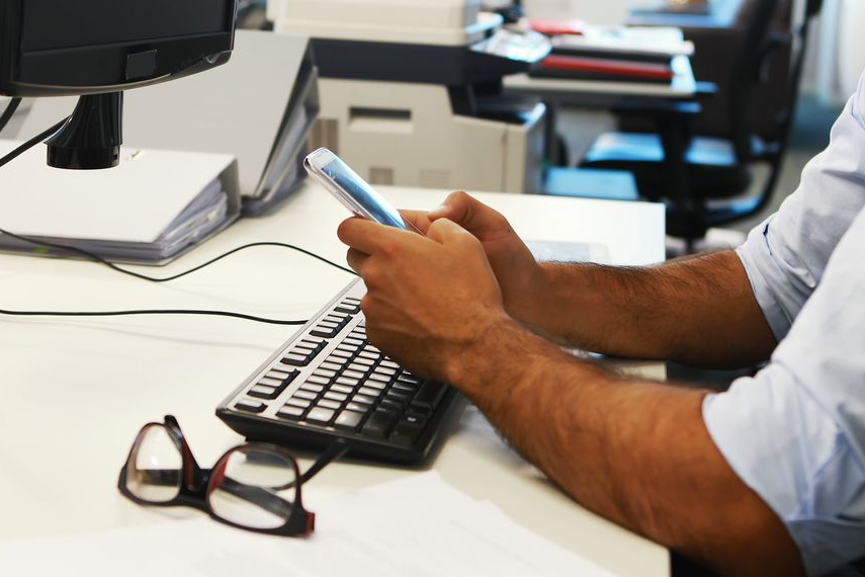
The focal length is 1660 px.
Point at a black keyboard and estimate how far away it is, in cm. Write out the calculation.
Pixel: (340, 394)
Endpoints: (246, 381), (449, 407)
Size in pixels = √((449 - 246)² + (407 - 381)²) = 205 px
Physical size ≈ 14.9 cm
Distance = focal length · physical size / size in pixels = 1660 · 14.9 / 205 = 120.7 cm
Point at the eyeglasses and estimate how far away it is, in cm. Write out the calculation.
Pixel: (223, 485)
Endpoints: (126, 464), (314, 516)
Size in pixels = √((314 - 126)² + (516 - 464)²) = 195 px
Physical size ≈ 13.1 cm
Distance = focal length · physical size / size in pixels = 1660 · 13.1 / 195 = 111.5 cm
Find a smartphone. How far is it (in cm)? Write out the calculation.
Pixel: (352, 189)
Endpoints: (308, 154), (419, 232)
Size in pixels = √((419 - 308)² + (232 - 154)²) = 136 px
Physical size ≈ 10.7 cm
Distance = focal length · physical size / size in pixels = 1660 · 10.7 / 136 = 130.6 cm
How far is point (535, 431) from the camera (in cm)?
115.6
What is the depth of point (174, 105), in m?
1.908
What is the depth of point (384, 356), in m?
1.293
